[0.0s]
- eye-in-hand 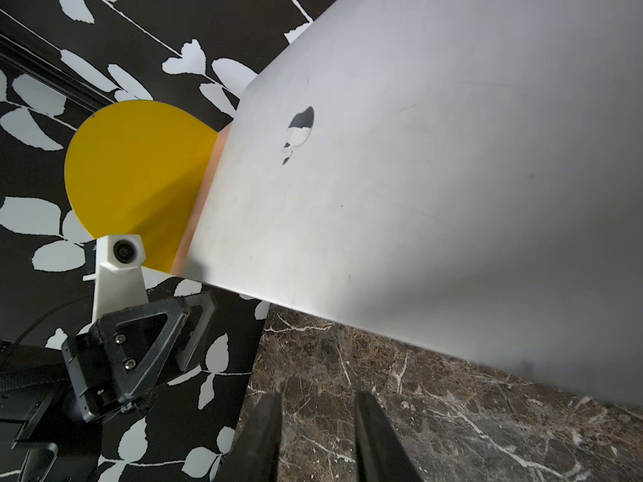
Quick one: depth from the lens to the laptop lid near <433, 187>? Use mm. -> about 104 millimeters
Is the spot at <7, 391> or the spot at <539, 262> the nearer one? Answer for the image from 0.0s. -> the spot at <539, 262>
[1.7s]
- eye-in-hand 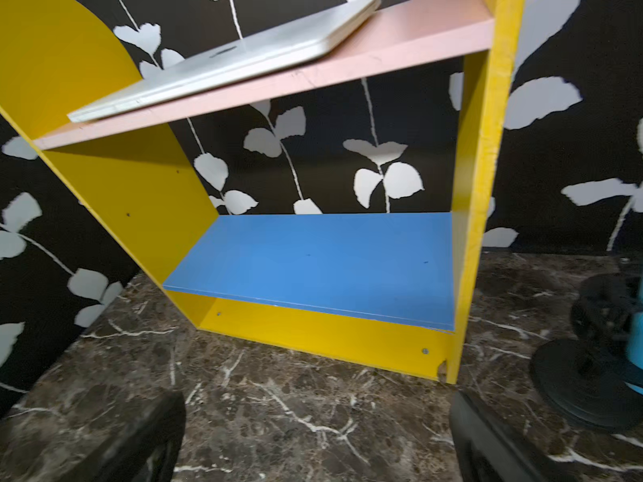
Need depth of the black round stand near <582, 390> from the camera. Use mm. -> about 351 millimeters
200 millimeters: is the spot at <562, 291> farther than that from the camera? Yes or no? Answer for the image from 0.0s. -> no
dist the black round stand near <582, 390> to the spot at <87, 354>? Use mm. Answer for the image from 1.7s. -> about 921 millimeters
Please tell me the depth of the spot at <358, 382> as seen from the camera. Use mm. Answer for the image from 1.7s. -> about 434 millimeters
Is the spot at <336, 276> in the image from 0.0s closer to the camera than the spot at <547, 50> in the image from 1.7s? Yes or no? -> yes
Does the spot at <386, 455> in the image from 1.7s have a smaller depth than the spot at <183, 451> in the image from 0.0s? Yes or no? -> yes
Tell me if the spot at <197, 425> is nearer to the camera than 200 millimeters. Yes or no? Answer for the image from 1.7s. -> no
